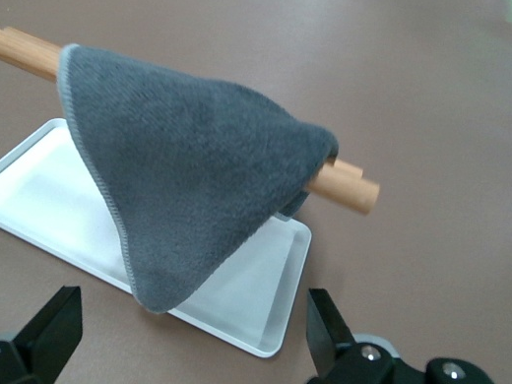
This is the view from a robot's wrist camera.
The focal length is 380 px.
What is the Euclidean distance from the gripper fingertips to the cloth at (193, 160)?
=> 0.059 m
